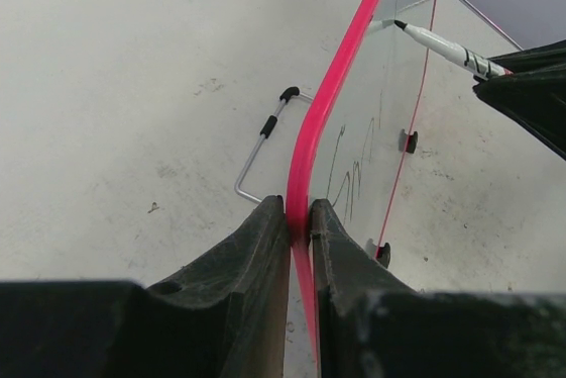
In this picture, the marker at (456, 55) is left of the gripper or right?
Hmm, right.
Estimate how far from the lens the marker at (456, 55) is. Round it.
Depth: 24 centimetres.
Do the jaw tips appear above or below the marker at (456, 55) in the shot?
In the shot, the jaw tips are below the marker at (456, 55).
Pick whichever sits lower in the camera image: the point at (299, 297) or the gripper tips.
The point at (299, 297) is lower in the camera image.
